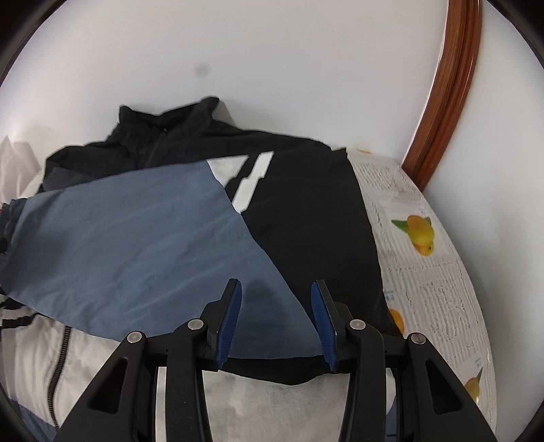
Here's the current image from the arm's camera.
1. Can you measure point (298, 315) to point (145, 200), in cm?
roughly 18.9 centimetres
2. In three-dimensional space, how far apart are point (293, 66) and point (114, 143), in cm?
roughly 32.1 centimetres
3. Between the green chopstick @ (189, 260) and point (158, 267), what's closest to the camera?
This image doesn't seem to have a green chopstick in it.
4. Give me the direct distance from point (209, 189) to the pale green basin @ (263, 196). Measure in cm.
No pale green basin in view, so I can't say.
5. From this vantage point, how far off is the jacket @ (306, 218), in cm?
roughly 19.0 centimetres
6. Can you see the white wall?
yes
